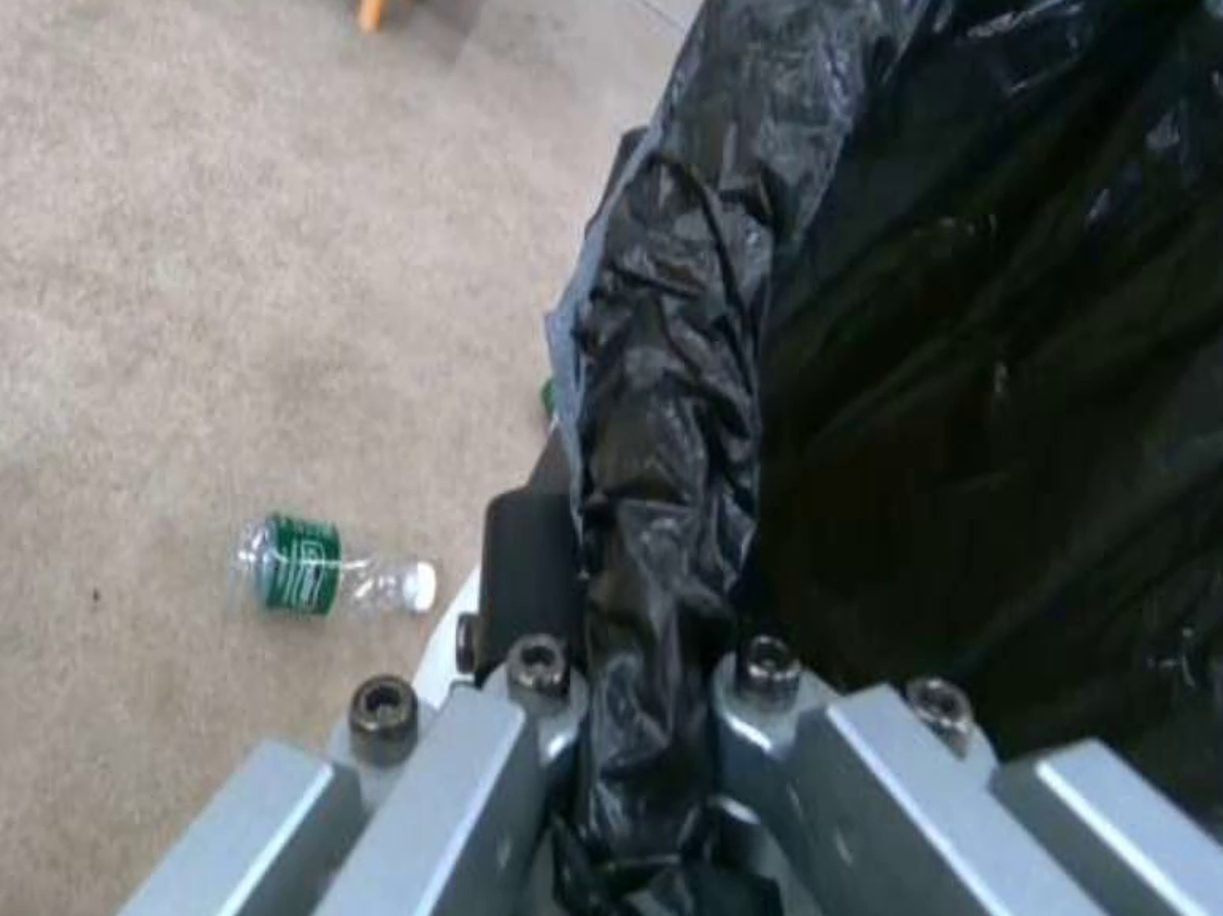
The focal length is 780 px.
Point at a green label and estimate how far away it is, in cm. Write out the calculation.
Pixel: (302, 578)
Endpoints: (271, 562), (339, 568)
Size in the image = sqrt((339 - 271)**2 + (568 - 562)**2) = 68 px
True size ~ 5.2 cm
Depth = focal length * true size / size in the image = 780 * 5.2 / 68 = 59.6 cm
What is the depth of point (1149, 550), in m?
0.19
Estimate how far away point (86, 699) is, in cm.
54.2
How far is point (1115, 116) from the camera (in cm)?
16.8
